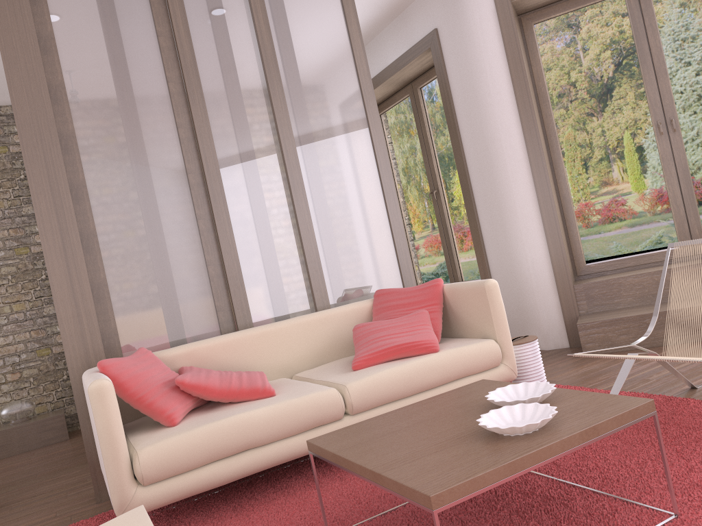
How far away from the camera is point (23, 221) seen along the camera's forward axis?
5895mm

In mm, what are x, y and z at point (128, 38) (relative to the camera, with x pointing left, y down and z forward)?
(1395, -1408, 3813)

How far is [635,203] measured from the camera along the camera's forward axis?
487 centimetres

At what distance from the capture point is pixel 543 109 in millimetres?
5073

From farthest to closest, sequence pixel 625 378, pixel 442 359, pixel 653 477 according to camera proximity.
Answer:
pixel 442 359 > pixel 625 378 > pixel 653 477

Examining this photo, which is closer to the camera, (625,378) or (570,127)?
(625,378)

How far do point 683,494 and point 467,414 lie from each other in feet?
2.44

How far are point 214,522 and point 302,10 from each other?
3321 millimetres

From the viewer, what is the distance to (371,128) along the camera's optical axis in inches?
173

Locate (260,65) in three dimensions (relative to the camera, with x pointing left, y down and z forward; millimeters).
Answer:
(613, -1344, 4131)

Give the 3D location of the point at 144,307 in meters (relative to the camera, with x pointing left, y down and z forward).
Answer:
(1.26, 0.27, 3.69)

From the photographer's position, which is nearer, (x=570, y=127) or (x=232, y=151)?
(x=232, y=151)

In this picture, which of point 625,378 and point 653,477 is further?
point 625,378

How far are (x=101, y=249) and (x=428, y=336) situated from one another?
1.99 m

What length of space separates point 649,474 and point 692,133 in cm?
340

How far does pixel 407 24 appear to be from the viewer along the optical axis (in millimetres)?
5714

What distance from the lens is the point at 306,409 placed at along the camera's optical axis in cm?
286

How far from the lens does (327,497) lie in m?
2.68

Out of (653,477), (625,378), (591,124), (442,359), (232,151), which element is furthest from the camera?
(591,124)

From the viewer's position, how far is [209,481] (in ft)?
8.68

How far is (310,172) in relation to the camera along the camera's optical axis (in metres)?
4.16

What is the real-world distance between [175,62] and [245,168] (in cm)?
80

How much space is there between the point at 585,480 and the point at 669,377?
4.83 feet
